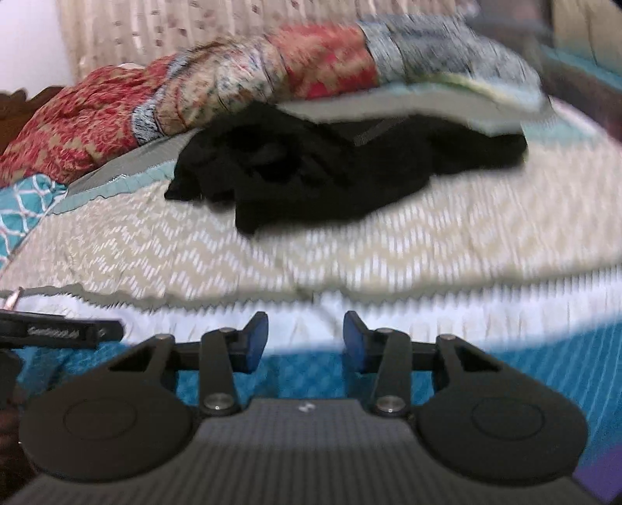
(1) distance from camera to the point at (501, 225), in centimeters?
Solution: The camera is 20.8 centimeters from the point at (501, 225).
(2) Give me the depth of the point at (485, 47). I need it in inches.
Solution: That's 18.8 inches.
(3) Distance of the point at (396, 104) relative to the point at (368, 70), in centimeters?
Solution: Straight line: 13.4 centimeters.
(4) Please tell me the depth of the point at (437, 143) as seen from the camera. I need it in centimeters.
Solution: Somewhere near 28.9 centimeters.
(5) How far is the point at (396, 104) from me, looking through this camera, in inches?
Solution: 18.8 inches.
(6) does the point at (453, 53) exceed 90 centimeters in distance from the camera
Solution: No.
